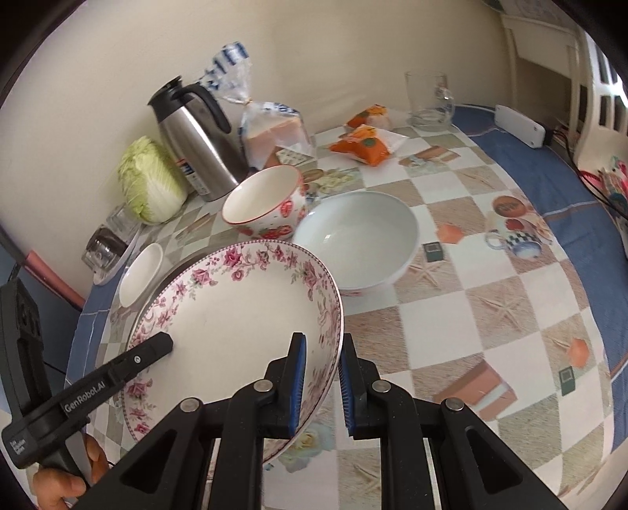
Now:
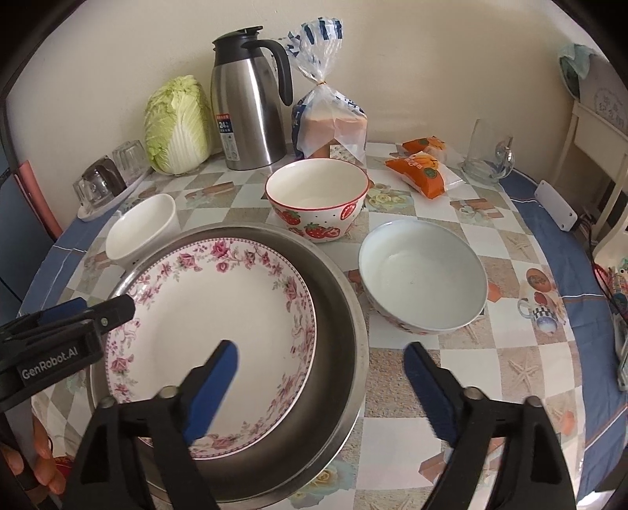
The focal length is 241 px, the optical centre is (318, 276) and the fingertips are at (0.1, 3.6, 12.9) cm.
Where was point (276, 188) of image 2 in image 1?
[228, 211]
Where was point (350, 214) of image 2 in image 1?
[291, 210]
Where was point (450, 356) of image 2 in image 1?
[410, 309]
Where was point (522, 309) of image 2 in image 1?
[491, 241]
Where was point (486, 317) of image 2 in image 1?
[447, 261]
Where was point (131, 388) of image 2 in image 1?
[149, 412]
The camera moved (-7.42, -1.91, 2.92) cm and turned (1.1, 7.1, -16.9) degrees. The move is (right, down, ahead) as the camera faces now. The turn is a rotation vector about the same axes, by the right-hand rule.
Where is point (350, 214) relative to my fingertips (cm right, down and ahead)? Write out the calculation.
In image 1: (291, 210)
Lens distortion: small
Without the rotation = (291, 210) rotated by (-1.1, -7.1, 16.9) degrees = (281, 204)
Shift in x = 281 - 350 = -69 px
Pixels from centre = 281 - 318 = -37 px
Depth = (focal length * move right - pixels from centre * move ahead) / shift = (241 * (-7.42) - (-37) * 2.92) / (-69) = (-1788.22 - (-108.04)) / (-69) = -1680.18 / (-69) = 24.4 cm
Right of the camera ≈ 3.4 cm
Down from the camera ≈ -6.4 cm
Offset = (right, down, depth) - fingertips = (3.4, -6.4, 24.4) - (0.1, 3.6, 12.9) = (3.3, -10.0, 11.5) cm
Between the fingers? no
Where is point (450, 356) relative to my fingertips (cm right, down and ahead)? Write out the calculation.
In image 1: (410, 309)
Lens distortion: too large to triangulate
Depth ≈ 18.6 cm
Right of the camera ≈ 11.9 cm
Down from the camera ≈ 7.3 cm
Offset = (right, down, depth) - fingertips = (11.9, 7.3, 18.6) - (0.1, 3.6, 12.9) = (11.8, 3.7, 5.7) cm
Between the fingers? no
